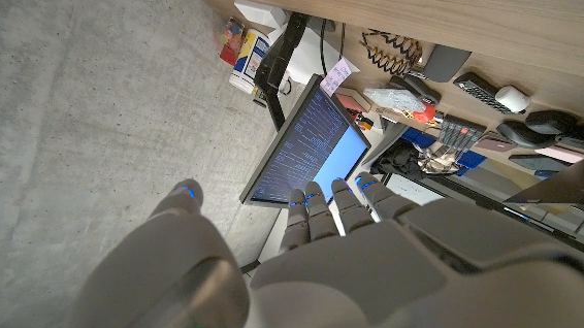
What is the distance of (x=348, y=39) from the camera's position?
665 mm

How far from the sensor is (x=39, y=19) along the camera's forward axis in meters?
0.60

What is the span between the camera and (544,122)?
0.54 metres

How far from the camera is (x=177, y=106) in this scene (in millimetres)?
1025

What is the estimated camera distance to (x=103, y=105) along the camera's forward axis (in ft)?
2.58

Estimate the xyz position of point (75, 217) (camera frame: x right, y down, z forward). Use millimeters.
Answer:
(-848, 192, 838)

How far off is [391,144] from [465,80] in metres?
0.91

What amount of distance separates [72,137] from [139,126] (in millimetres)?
218

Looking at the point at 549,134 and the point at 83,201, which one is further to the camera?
the point at 83,201

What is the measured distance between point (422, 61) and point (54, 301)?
1565 millimetres

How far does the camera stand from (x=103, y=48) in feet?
2.40

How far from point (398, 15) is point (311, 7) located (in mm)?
188

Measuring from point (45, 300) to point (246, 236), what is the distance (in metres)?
1.37

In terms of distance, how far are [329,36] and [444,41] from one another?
35.6cm

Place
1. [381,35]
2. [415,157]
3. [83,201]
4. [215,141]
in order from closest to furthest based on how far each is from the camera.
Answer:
1. [381,35]
2. [83,201]
3. [215,141]
4. [415,157]

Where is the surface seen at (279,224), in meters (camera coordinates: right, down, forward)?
(-0.147, 0.617, 2.480)

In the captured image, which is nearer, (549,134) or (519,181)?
(549,134)

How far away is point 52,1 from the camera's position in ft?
1.98

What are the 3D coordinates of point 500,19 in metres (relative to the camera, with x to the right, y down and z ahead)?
(0.269, -0.171, 0.324)

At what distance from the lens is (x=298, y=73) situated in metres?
1.24

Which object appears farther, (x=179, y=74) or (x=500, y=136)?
(x=179, y=74)

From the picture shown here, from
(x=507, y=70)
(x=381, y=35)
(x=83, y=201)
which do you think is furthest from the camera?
(x=83, y=201)

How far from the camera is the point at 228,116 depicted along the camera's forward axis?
1312 mm
